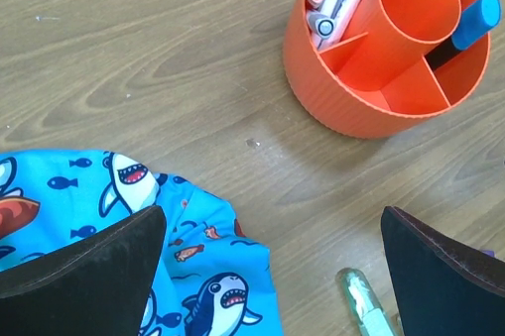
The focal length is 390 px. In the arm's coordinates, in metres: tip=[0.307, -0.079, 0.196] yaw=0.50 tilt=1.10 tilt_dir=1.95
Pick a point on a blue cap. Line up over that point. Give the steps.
Blue cap: pixel (482, 15)
Spot straight below the gripper: (233, 232)
Gap right in the picture ≈ 0.146 m
Gap up in the picture ≈ 0.133 m
Picture right, in the arm's axes = (cos(yaw), sin(yaw)) = (cos(0.50), sin(0.50)) = (0.878, 0.479)
Picture up, in the arm's axes = (-sin(yaw), cos(yaw)) = (-0.479, 0.878)
Move = gap right * picture right + gap up * picture up = 0.146 * (0.878, 0.479) + 0.133 * (-0.479, 0.878) = (0.064, 0.187) m
Goal = tip + move = (0.307, -0.079) + (0.064, 0.187) = (0.371, 0.108) m
Length of the move = sqrt(0.064^2 + 0.187^2) = 0.198 m
Lined up to begin with (within 0.02 m)? 0.198 >= 0.02, so no
